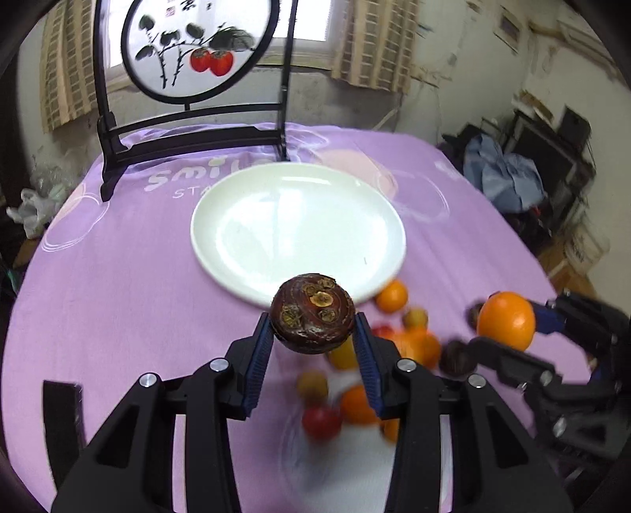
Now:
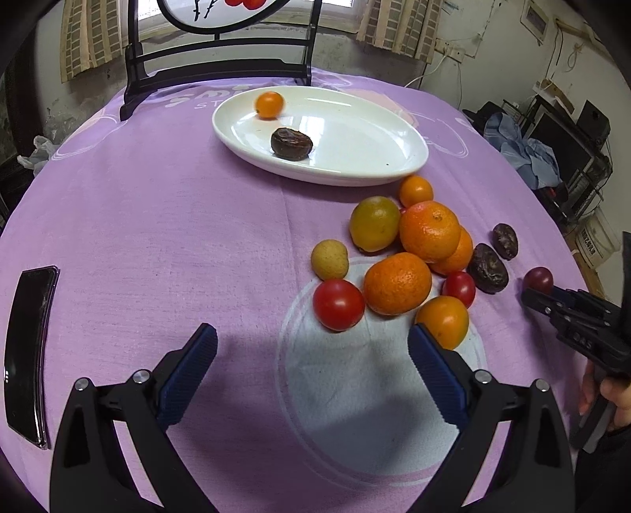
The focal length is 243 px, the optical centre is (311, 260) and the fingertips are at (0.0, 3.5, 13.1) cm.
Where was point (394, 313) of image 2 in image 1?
[368, 422]
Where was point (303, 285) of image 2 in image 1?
[292, 406]
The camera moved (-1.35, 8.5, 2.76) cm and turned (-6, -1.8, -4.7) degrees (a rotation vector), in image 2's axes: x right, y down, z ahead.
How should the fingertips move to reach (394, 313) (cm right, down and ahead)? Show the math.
Same point in image 1: (368, 422)
Lens distortion: too large to triangulate
Estimated depth ≈ 13.8 cm
Right of the camera ≈ 5.0 cm
Down from the camera ≈ 3.2 cm
Offset = (right, down, depth) - fingertips = (5.0, 3.2, 13.8) - (0.0, 3.5, 13.1) = (5.0, -0.3, 0.7) cm
Would closing now pinch that exact spot? maybe
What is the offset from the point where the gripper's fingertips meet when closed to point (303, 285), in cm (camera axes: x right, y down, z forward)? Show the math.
Same point in image 1: (292, 406)
Lens distortion: too large to triangulate
Estimated depth ≈ 16.1 cm
Right of the camera = (x - centre x) * depth / focal length = (303 - 311) * 16.1 / 243 = -0.5 cm
Down from the camera = (y - centre y) * depth / focal length = (285 - 260) * 16.1 / 243 = 1.7 cm
Offset = (right, down, depth) - fingertips = (-0.5, 1.7, 16.1) - (0.0, 3.5, 13.1) = (-0.5, -1.8, 3.0) cm
Would closing now pinch that exact spot? no
